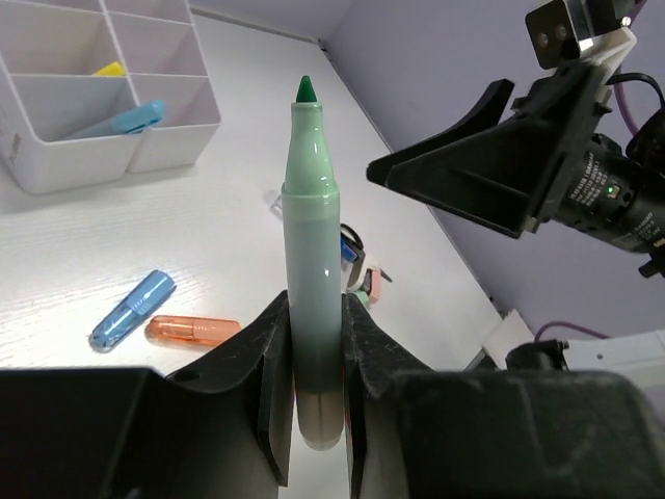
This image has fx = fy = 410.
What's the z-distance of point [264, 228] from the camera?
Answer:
0.507m
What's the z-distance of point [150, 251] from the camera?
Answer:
0.395m
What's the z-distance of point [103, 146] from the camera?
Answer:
0.350m
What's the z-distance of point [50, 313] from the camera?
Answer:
0.315m
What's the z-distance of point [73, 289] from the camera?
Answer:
0.335m
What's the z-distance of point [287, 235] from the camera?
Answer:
0.103m
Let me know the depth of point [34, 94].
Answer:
0.318m
